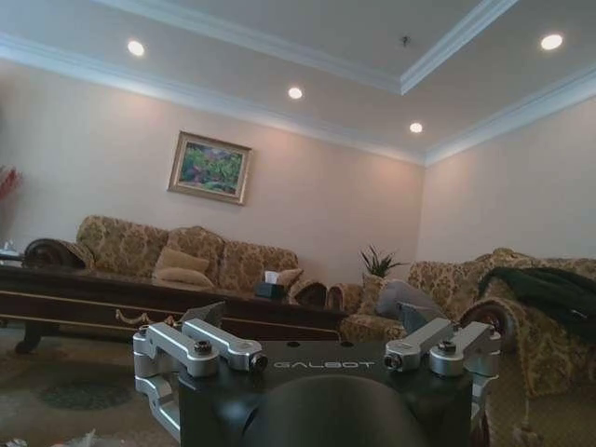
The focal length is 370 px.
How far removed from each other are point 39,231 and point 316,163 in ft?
9.312

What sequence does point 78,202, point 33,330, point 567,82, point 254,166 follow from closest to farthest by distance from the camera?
1. point 33,330
2. point 567,82
3. point 78,202
4. point 254,166

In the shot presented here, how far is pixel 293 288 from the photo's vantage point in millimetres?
3081

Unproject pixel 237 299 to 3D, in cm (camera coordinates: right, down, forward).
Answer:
(-25.9, 33.0, 163.9)

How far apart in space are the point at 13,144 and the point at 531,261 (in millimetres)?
4269

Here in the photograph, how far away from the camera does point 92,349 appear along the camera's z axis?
91.15 inches

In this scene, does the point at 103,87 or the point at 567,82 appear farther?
the point at 103,87

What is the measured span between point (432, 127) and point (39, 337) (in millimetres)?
3947

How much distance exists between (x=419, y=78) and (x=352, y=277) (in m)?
2.120

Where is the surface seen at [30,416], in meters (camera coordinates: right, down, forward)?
(-0.951, 0.687, 1.300)

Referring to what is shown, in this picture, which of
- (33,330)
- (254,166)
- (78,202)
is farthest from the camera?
(254,166)

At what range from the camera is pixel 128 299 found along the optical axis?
1.546m

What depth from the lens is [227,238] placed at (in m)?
3.801

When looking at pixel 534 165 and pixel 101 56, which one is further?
pixel 101 56

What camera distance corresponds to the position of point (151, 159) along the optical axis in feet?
12.108

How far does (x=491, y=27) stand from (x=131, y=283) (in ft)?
8.973

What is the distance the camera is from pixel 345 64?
326.8 cm

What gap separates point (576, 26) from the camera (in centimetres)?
235.7

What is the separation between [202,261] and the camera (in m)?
3.366

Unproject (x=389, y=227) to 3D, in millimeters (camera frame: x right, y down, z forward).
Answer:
(1134, 20, 4358)

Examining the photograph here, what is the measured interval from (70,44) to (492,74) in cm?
378.9

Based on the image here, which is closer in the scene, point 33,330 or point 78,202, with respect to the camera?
point 33,330

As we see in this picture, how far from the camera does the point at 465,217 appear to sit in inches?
147.48
